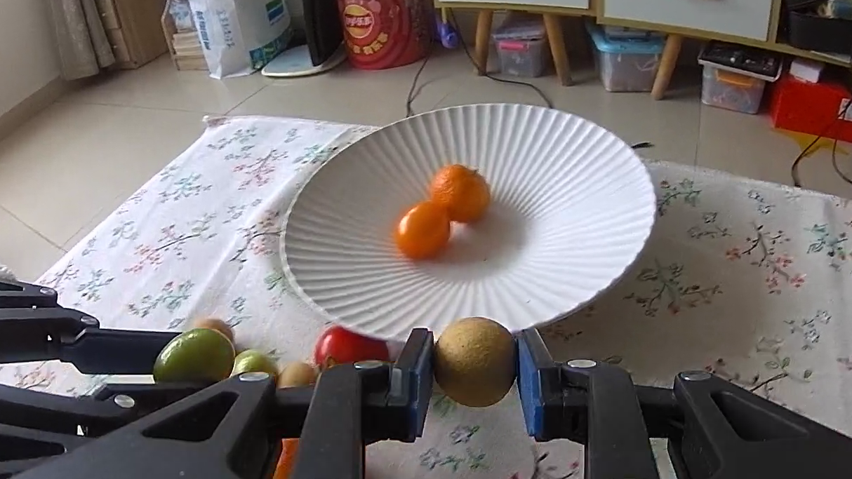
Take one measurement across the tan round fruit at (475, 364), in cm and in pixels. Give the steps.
Physical span ≈ 2.3 cm
Opposite edges: (475, 318), (475, 407)
Apparent span = 407 − 318 = 89 px
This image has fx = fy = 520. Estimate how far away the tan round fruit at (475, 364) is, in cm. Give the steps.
Distance from the camera = focal length × physical span ÷ apparent span = 520 × 2.3 ÷ 89 = 13.4 cm
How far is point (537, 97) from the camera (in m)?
1.18
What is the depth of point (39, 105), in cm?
164.7
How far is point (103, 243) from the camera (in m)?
0.36
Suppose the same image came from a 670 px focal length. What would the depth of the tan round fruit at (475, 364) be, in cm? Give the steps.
Distance from the camera = focal length × physical span ÷ apparent span = 670 × 2.3 ÷ 89 = 17.3 cm
